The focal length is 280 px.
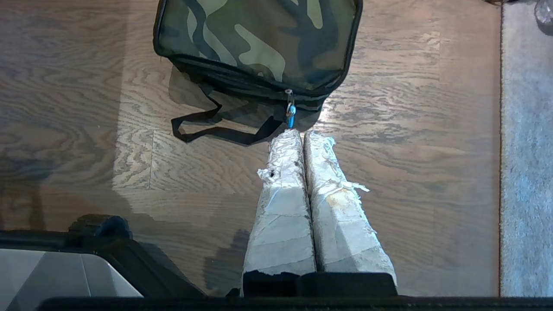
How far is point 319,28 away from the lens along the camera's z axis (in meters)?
0.436

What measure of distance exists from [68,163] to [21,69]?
22.7cm

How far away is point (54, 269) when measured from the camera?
33.7 centimetres

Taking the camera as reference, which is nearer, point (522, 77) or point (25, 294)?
point (25, 294)

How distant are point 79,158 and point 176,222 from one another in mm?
251

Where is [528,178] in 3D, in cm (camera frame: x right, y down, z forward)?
(54.4, 4.4, 60.5)

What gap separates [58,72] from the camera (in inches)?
23.59

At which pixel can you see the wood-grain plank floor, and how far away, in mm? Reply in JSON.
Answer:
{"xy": [411, 129], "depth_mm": 601}

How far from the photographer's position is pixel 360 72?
60.6cm

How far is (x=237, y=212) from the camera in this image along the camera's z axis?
593 mm

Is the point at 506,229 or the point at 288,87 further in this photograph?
the point at 506,229

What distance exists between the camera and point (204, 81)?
494 millimetres

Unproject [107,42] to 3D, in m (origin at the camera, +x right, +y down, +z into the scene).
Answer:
(-0.372, -0.251, 0.603)

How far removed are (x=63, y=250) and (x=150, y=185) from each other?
0.854ft

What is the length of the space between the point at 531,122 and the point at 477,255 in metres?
0.312

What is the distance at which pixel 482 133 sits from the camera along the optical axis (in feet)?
1.976

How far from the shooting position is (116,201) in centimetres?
59.1

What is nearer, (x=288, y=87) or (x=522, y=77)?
(x=288, y=87)
